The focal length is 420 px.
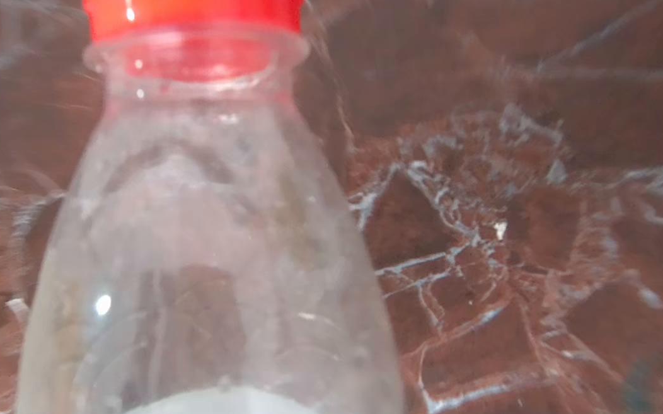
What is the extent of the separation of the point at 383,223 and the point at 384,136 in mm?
38

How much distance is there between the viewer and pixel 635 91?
202mm

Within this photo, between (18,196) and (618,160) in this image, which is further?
(18,196)

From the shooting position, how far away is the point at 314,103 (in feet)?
0.705

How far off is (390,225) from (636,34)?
11.5cm

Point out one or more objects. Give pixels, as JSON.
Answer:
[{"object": "clear red-capped bottle", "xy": [212, 286]}]

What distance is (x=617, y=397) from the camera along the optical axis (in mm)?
193

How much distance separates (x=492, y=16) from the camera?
21.0 cm

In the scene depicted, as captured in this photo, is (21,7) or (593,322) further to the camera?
(21,7)

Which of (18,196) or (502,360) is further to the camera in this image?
(18,196)

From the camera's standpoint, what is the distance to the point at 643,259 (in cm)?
19.7

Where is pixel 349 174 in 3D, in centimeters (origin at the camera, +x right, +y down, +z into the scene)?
(0.6, -1.4, 21.0)

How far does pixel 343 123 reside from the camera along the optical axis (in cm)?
21.3

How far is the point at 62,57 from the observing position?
0.234 meters

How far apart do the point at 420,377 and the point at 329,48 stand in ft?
0.485

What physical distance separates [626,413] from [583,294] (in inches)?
1.64

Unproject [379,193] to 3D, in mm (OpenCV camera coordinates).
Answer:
(19, -6, 208)

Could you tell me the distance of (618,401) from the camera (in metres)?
0.193
